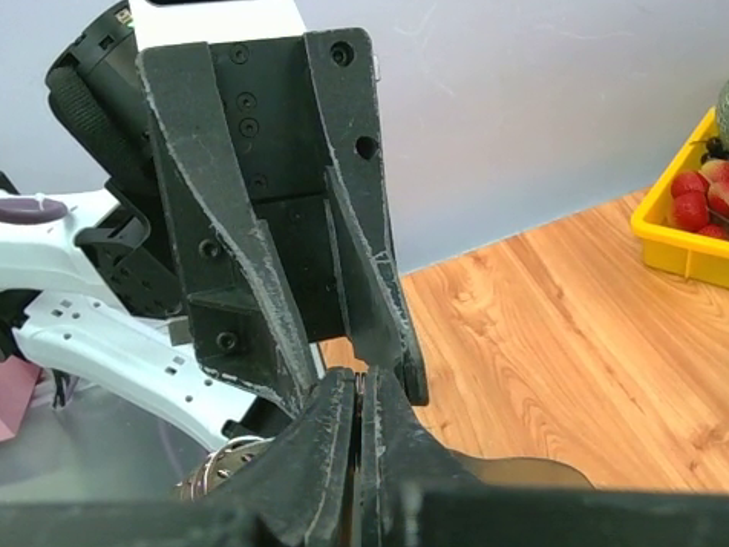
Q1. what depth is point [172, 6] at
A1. Maybe 0.206m.

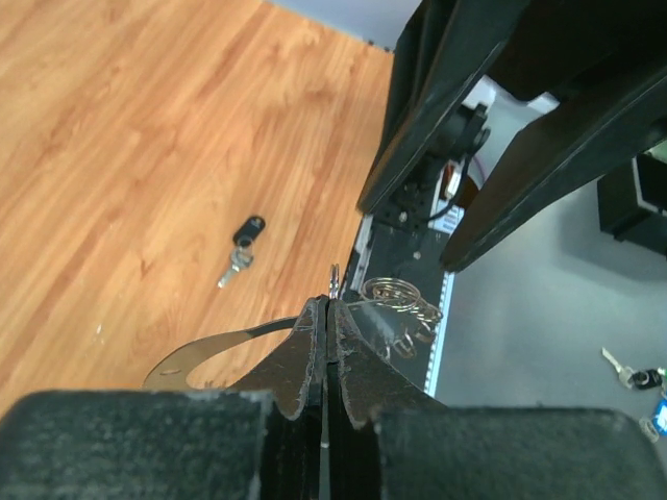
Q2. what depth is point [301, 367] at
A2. Maybe 0.088m.

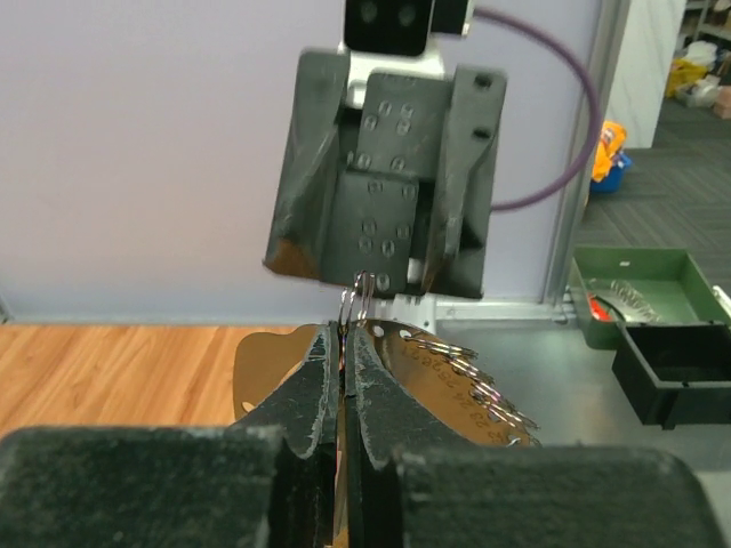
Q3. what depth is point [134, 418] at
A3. Maybe 0.663m.

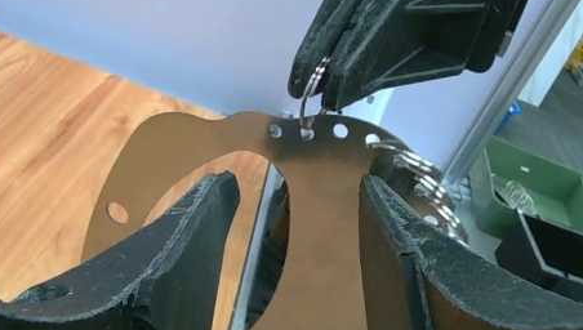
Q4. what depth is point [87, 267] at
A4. Maybe 0.087m.

